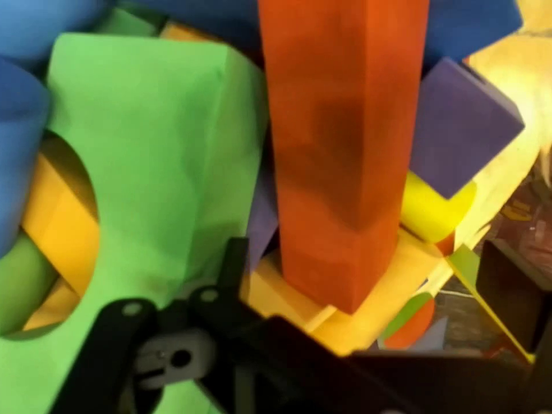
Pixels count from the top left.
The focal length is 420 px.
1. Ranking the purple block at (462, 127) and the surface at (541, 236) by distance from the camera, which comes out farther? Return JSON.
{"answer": "surface at (541, 236)"}
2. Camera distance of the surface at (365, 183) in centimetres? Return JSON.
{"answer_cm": 14.3}
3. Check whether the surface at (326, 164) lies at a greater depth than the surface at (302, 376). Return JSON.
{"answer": true}
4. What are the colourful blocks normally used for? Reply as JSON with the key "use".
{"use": "building and stacking in play"}
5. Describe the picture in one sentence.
A black gripper reaches into a pile of colourful toy blocks, with a large green block with a curved cutout and a tall orange-red block in front.
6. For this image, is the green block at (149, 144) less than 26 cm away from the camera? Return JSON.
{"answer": true}
